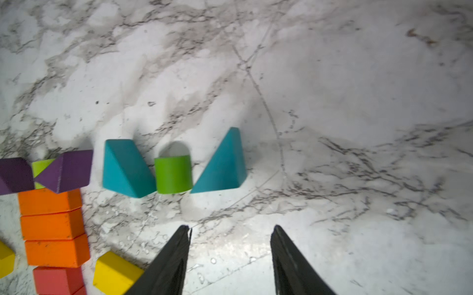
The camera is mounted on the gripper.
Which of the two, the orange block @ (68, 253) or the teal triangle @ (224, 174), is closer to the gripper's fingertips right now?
the teal triangle
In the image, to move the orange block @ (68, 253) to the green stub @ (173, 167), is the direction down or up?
up
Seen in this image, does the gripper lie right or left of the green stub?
right
